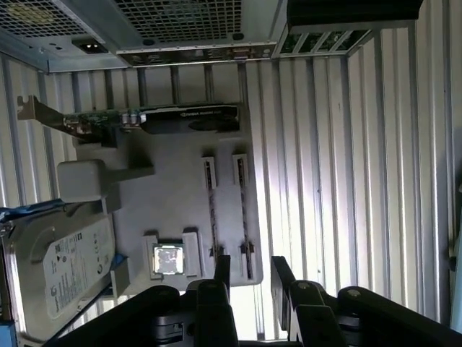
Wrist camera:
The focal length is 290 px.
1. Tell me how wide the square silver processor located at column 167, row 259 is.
3.4 cm
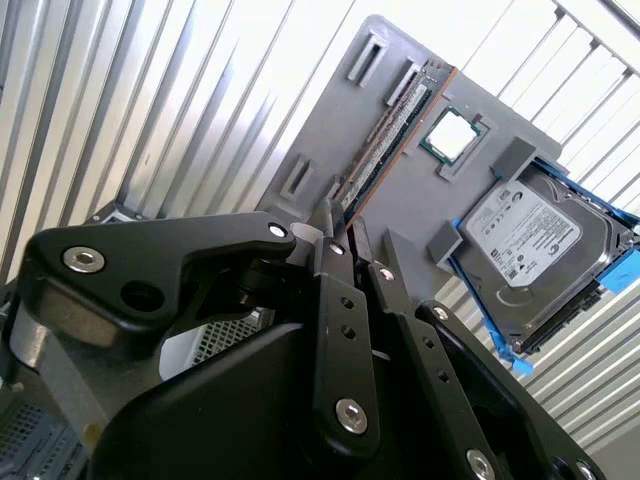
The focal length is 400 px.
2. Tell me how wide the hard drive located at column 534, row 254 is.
10.6 cm
